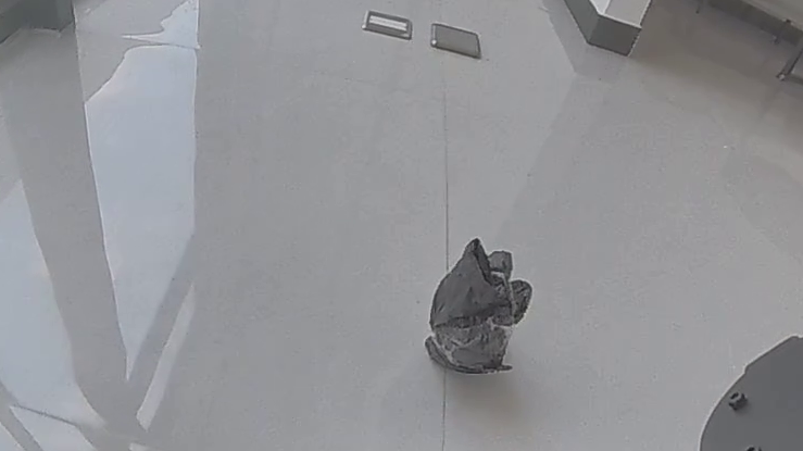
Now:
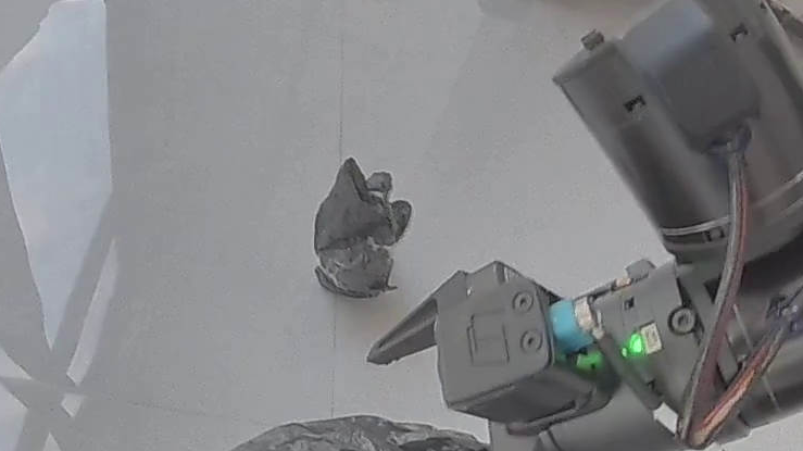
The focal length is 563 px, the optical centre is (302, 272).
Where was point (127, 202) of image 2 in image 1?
[234, 261]
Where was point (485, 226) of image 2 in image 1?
[586, 299]
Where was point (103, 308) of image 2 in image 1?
[210, 368]
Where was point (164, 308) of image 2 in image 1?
[271, 372]
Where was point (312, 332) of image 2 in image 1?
[418, 405]
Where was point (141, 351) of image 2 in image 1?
[247, 415]
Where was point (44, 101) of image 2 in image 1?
[150, 153]
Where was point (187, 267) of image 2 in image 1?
[293, 332]
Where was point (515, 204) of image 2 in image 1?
[614, 278]
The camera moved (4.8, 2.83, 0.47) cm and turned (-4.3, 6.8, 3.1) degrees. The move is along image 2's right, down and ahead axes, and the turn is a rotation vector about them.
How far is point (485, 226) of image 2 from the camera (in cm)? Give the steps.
Same point in image 1: (586, 299)
Lens distortion: too large to triangulate
Estimated depth ≈ 78.2 cm
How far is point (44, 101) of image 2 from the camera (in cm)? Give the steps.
Same point in image 1: (150, 153)
Lens distortion: too large to triangulate
Estimated depth ≈ 77.1 cm
